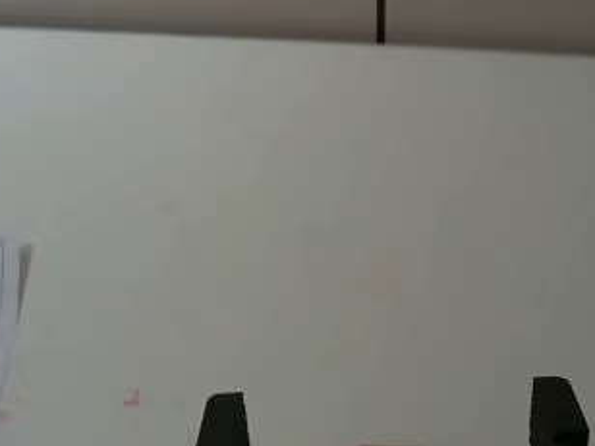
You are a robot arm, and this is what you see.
Input: Ranking the surface at (x=339, y=24) and the surface at (x=389, y=348) by distance from the camera, which comes out farther? Answer in a sentence.
Output: That would be the surface at (x=339, y=24).
Input: Measure the straight-line distance from the surface at (x=389, y=348) to the surface at (x=339, y=24). Use inches. Tell me briefly.
Output: roughly 8.5 inches
Input: what is distance of the surface at (x=308, y=4) to the camera
Use inches. Answer in a sentence.
Output: I'd estimate 16.5 inches.
